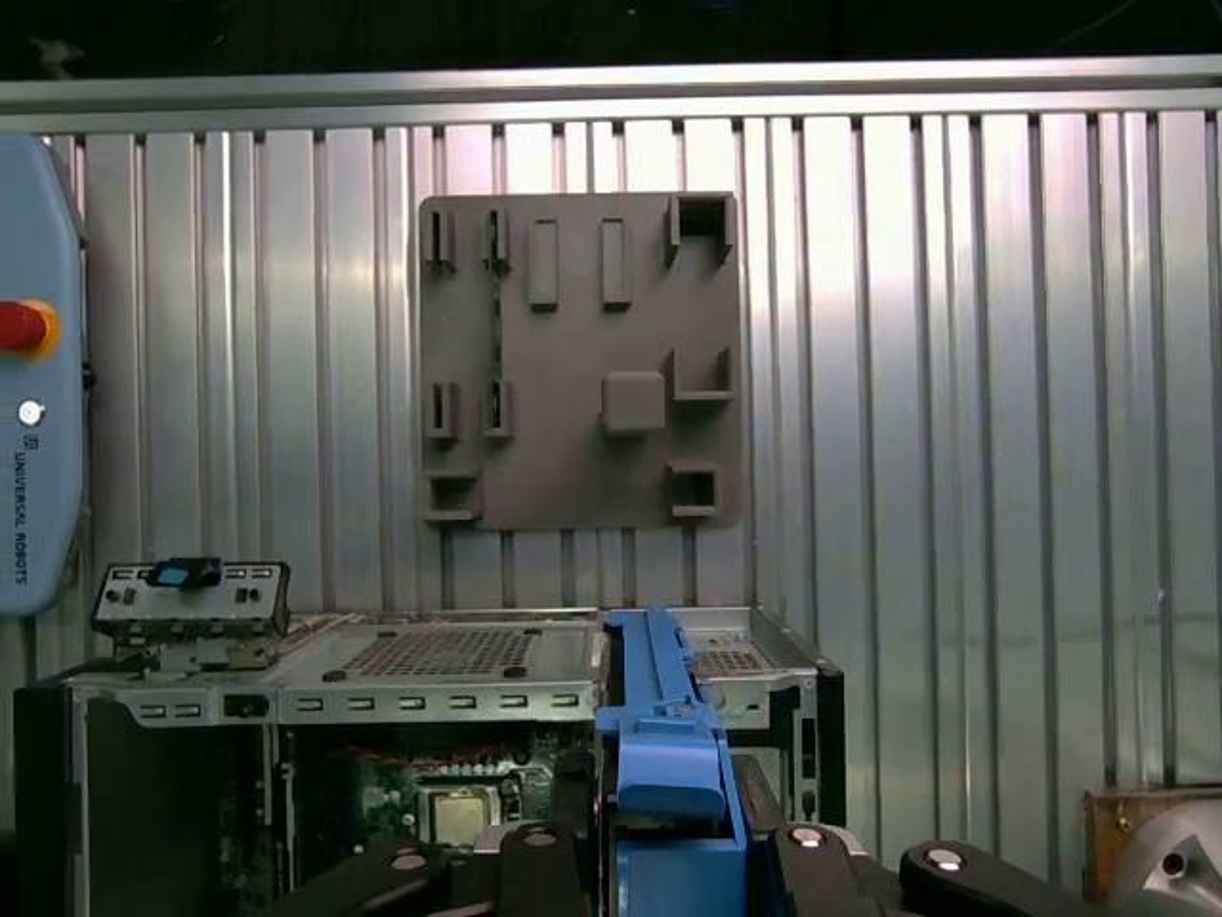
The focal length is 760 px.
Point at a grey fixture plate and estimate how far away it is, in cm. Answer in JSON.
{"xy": [583, 354], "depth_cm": 48.5}
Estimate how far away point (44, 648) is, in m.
0.493
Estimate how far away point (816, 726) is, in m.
0.330
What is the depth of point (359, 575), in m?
0.495
